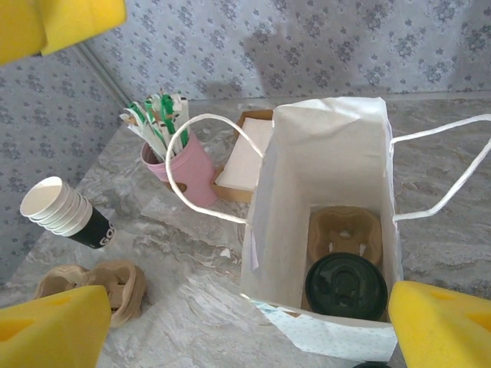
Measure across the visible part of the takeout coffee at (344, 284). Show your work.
Real span ≈ 8.8 cm
Endpoints: (305, 280), (387, 290)
Span in the image = √((387 − 305)² + (290 − 280)²) = 83 px
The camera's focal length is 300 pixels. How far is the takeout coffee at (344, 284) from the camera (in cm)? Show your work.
Depth = focal length × real span / span in the image = 300 × 8.8 / 83 = 31.8 cm
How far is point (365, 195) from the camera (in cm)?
44.4
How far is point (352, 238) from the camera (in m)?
0.491
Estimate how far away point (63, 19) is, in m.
0.174
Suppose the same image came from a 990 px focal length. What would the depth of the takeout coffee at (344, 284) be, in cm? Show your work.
Depth = focal length × real span / span in the image = 990 × 8.8 / 83 = 105.0 cm
